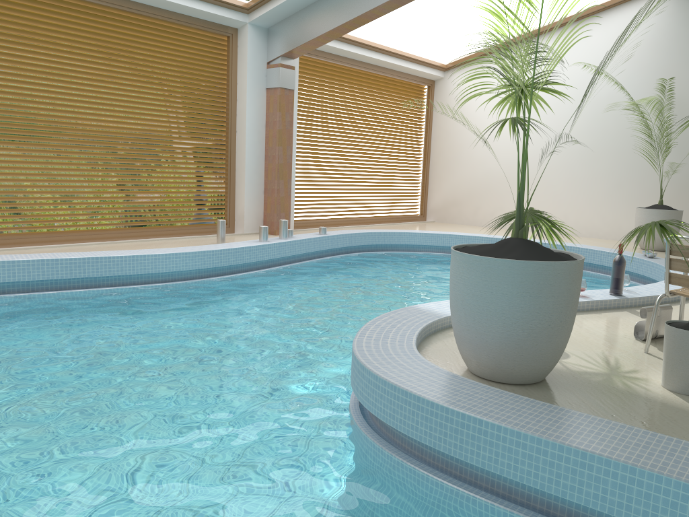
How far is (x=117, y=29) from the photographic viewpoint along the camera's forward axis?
25.1 feet

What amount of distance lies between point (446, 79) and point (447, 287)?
7100 millimetres

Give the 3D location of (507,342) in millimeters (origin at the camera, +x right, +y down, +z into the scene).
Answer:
(777, 402, 2843)

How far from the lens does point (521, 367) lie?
2.89 meters

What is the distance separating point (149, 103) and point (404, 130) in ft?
19.8

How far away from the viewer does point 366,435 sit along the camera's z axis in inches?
115

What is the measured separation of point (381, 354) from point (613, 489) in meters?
1.32

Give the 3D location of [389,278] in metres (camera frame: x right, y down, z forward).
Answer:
(0.55, 0.24, 7.30)

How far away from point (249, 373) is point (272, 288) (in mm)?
2690

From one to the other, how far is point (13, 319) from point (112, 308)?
0.77 meters

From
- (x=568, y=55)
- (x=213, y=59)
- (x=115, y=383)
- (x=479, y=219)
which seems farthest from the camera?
(x=479, y=219)

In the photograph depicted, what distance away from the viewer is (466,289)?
2.92 metres

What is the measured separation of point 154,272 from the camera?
20.5 ft

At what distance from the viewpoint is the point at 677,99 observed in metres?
9.82

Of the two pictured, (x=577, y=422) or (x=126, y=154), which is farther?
(x=126, y=154)

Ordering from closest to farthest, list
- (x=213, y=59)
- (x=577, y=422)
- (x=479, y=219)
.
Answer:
(x=577, y=422)
(x=213, y=59)
(x=479, y=219)

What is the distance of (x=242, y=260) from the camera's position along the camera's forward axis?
711 centimetres

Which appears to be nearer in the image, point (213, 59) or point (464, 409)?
point (464, 409)

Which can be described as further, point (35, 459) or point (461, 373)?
point (461, 373)

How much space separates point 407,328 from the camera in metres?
3.65

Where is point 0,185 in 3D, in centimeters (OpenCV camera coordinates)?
(-391, -83, 679)

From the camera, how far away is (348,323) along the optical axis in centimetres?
506

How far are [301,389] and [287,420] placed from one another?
0.44m
